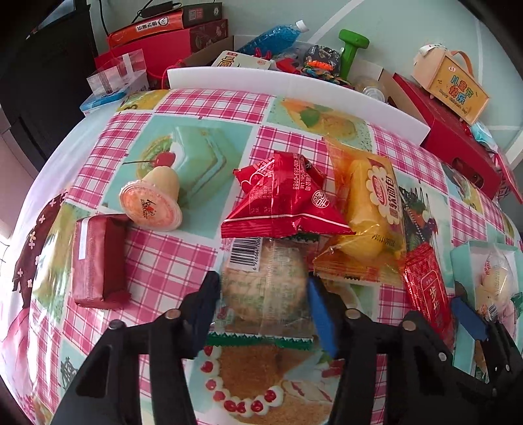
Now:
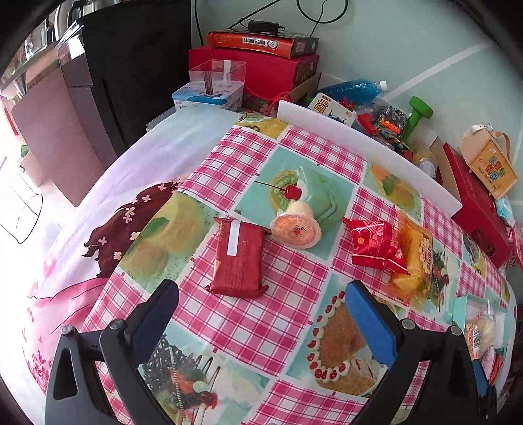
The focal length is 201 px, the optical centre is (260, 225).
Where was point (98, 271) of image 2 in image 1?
[22, 303]
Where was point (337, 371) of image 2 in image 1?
[263, 402]
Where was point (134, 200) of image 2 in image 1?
[35, 224]
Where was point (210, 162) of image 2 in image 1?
[88, 160]
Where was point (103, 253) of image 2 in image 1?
[22, 284]
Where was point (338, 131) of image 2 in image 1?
[233, 76]
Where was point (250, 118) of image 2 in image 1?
[131, 99]
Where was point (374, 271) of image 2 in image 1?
hidden
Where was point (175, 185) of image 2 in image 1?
[62, 196]
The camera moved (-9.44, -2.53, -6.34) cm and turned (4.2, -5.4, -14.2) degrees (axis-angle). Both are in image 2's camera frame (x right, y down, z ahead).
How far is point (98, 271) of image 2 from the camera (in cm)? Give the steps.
Match in image 1: (22, 303)
Lens distortion: too large to triangulate
Depth by eye ≈ 16.7 cm
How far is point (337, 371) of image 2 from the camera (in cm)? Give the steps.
Match in image 1: (263, 402)
Lens distortion: too large to triangulate
Depth by eye ≈ 14.8 cm
